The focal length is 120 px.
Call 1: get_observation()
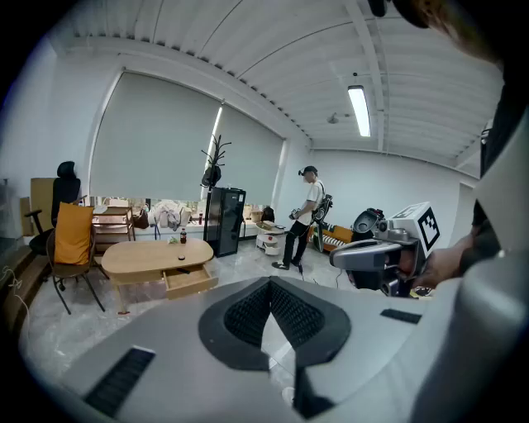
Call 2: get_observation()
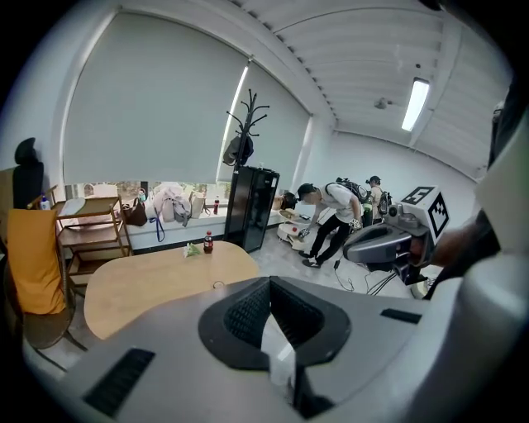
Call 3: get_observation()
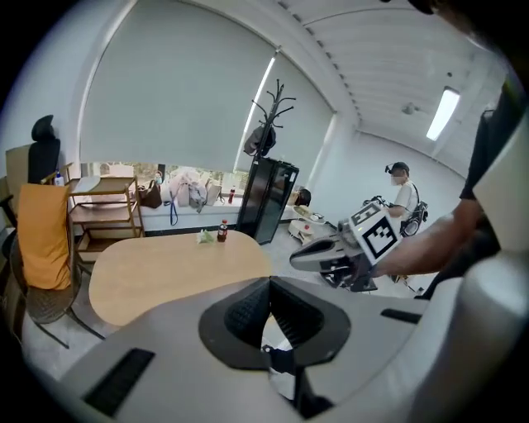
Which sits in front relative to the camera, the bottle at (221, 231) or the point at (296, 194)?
the bottle at (221, 231)
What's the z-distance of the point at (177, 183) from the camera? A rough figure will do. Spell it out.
four feet
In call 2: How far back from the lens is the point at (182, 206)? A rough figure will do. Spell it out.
four feet
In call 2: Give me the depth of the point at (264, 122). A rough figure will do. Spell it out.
five feet
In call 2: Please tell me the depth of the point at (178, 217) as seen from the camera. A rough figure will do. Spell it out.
four feet
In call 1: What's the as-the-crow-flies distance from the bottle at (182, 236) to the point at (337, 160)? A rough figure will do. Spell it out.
twelve feet
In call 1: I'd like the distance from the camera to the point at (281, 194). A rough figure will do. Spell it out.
ten feet
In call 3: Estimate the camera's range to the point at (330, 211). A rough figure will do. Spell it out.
eleven feet
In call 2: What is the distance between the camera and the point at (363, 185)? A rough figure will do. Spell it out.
eight feet
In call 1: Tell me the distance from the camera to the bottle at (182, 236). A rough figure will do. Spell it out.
four feet
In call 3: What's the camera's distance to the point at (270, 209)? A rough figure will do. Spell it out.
five feet
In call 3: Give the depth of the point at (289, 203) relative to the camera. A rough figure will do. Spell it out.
eight feet
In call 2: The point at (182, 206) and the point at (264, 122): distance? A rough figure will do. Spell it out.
five feet
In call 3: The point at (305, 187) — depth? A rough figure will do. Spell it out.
nine feet
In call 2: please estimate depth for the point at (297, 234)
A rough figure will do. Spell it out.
seven feet
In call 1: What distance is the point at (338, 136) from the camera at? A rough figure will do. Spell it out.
eight feet
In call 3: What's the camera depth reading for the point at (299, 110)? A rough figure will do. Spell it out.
five feet
